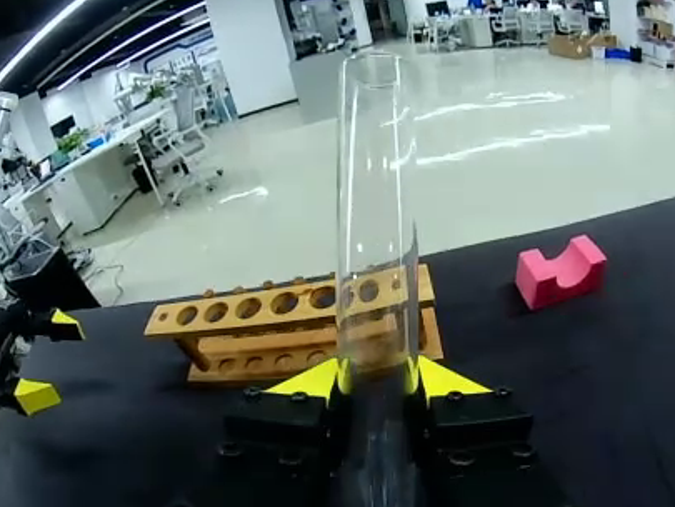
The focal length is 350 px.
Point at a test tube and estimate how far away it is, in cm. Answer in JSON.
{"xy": [379, 312], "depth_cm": 9.5}
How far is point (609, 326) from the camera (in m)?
0.26
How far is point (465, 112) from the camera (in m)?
3.14
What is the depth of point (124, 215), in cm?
280.4
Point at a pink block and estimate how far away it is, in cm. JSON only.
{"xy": [564, 277], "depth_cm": 29.4}
